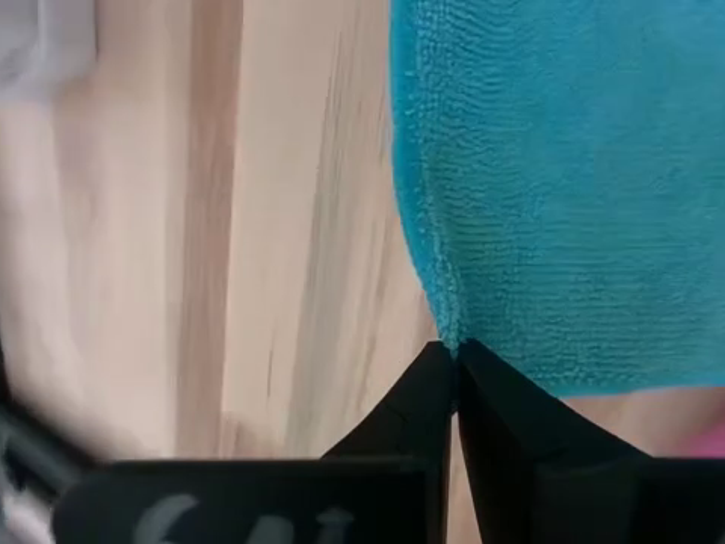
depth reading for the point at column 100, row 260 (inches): 11
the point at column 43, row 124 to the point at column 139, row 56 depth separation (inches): 2
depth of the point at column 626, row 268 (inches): 5
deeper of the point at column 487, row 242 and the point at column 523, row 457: point at column 487, row 242
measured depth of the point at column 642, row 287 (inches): 5
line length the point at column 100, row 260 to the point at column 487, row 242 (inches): 10
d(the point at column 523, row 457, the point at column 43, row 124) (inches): 12
